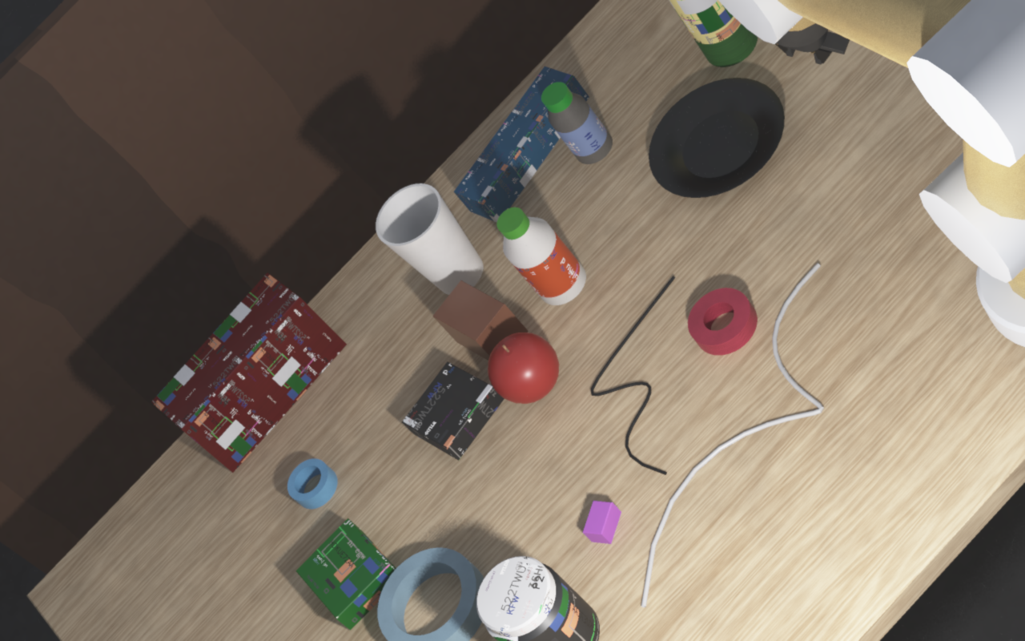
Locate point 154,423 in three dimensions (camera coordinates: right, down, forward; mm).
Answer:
(-432, 124, 2579)

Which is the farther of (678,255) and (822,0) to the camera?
(678,255)

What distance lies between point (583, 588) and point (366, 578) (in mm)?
226

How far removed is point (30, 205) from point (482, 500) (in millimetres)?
631

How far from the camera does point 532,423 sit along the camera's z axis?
83.13 inches

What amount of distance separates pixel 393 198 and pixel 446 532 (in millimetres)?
360

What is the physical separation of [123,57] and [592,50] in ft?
1.681

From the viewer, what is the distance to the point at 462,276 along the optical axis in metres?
2.229

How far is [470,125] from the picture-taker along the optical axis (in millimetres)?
2647

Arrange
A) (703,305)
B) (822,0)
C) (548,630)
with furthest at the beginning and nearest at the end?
(703,305)
(548,630)
(822,0)

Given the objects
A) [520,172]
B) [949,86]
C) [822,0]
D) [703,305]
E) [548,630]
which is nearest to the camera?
[949,86]

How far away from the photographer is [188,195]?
96.41 inches

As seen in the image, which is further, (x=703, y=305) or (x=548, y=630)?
(x=703, y=305)

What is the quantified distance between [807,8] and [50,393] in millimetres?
1118

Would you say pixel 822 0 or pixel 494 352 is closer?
pixel 822 0

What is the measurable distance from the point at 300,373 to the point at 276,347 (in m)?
0.051

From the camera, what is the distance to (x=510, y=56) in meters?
2.632

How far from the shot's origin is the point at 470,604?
1.998 meters

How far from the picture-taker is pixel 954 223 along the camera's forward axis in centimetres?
178.9

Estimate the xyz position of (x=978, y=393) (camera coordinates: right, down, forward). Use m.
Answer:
(0.413, 0.065, 1.890)

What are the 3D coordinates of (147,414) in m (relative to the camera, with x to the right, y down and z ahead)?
(-0.439, 0.113, 2.566)

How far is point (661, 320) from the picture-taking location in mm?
2104

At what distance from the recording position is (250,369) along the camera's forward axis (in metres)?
2.220
